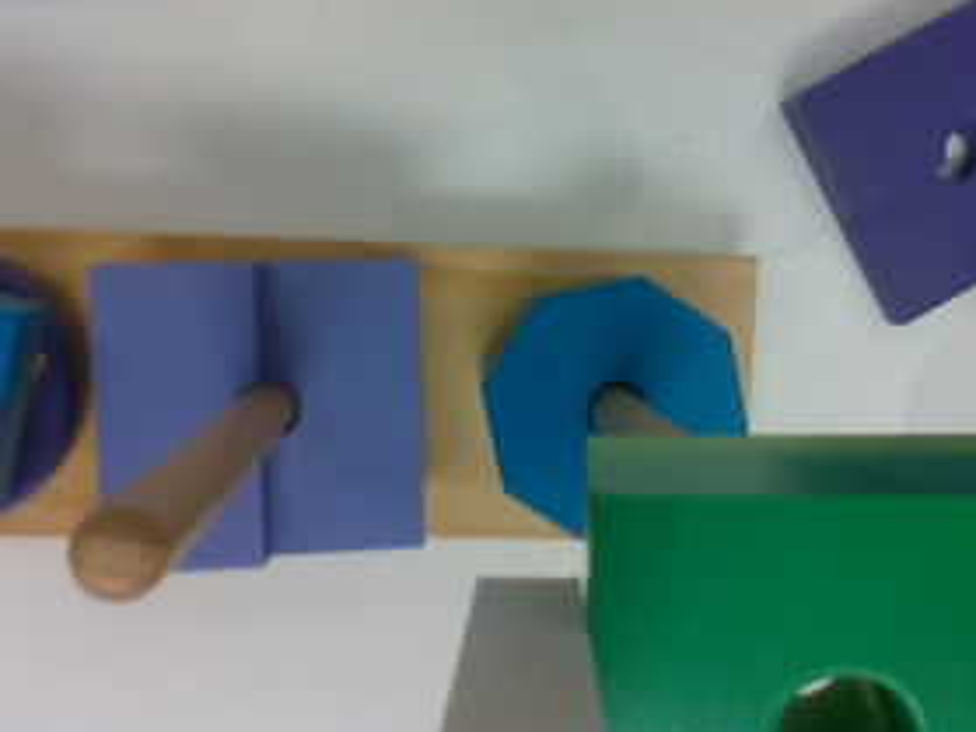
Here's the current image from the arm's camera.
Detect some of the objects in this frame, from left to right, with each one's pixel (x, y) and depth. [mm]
1. blue block: [22, 323], 247 mm
2. purple round block: [50, 425], 289 mm
3. blue block: [173, 348], 267 mm
4. purple square block: [176, 344], 267 mm
5. blue block: [344, 337], 280 mm
6. wooden peg board: [470, 299], 311 mm
7. blue heptagon block: [631, 334], 288 mm

